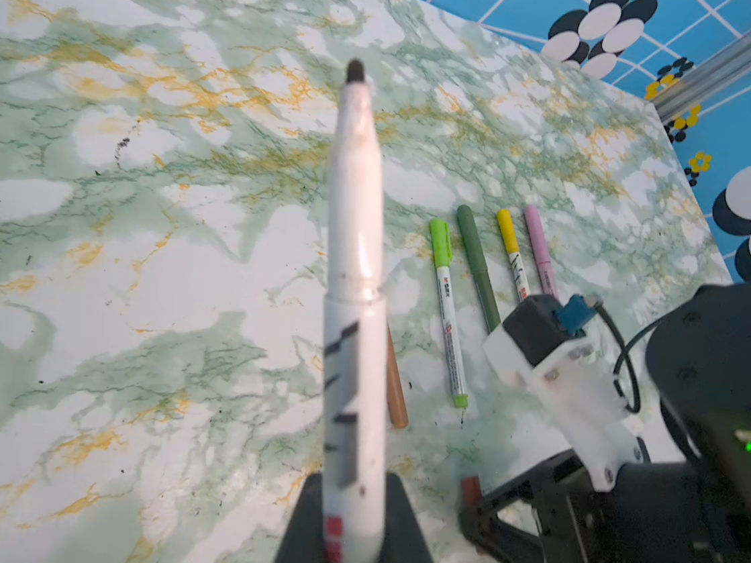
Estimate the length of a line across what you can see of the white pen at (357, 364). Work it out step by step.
Physical span ≈ 1.0 cm
Opposite edges: (324, 364), (386, 364)
Span in the image = 386 - 324 = 62 px
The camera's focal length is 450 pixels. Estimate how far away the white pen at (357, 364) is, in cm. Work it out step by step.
Depth = focal length · physical span / span in the image = 450 · 1.0 / 62 = 7.3 cm
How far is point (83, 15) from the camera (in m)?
0.301
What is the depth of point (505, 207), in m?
0.445
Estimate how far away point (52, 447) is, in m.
0.207
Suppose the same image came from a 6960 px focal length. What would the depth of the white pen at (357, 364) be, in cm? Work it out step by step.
Depth = focal length · physical span / span in the image = 6960 · 1.0 / 62 = 112.3 cm
